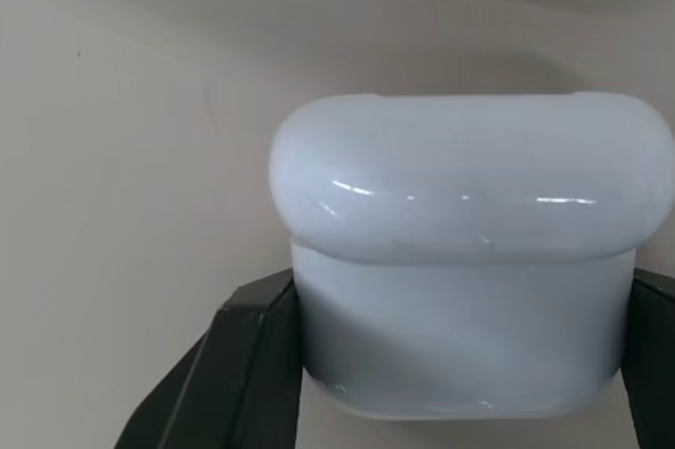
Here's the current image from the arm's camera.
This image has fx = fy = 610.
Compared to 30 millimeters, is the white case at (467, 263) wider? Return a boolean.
True

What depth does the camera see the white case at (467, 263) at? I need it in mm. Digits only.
75

